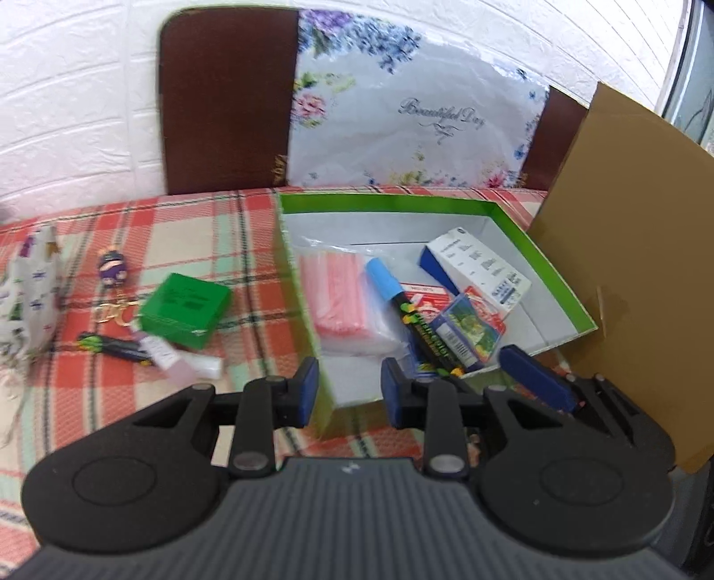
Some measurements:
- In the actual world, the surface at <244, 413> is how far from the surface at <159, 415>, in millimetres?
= 24
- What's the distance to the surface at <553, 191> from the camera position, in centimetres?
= 33.3
